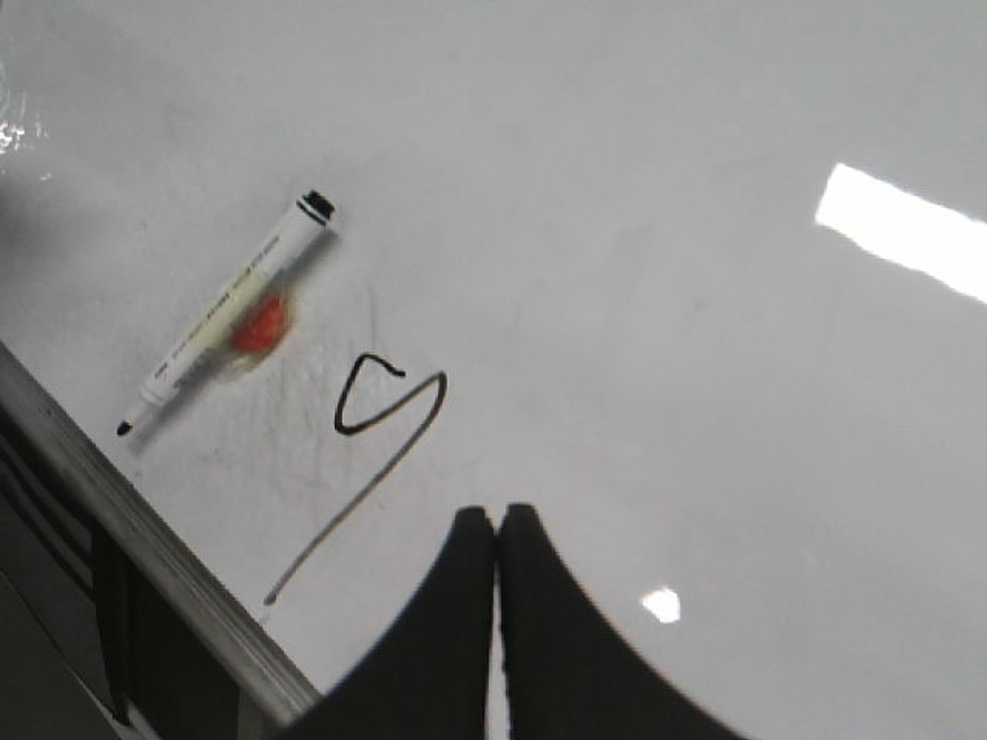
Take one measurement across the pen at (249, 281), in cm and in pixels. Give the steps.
Physical size ≈ 13.8 cm
Edges: (117, 431), (324, 198)
Size in pixels = √((324 - 117)² + (431 - 198)²) = 312 px
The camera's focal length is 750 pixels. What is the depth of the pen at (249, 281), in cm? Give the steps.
Distance = focal length × physical size / size in pixels = 750 × 13.8 / 312 = 33.2 cm
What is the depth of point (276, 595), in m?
0.310
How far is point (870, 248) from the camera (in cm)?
27.0
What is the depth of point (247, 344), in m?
0.347
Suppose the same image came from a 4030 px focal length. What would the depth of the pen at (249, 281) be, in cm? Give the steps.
Distance = focal length × physical size / size in pixels = 4030 × 13.8 / 312 = 178.2 cm
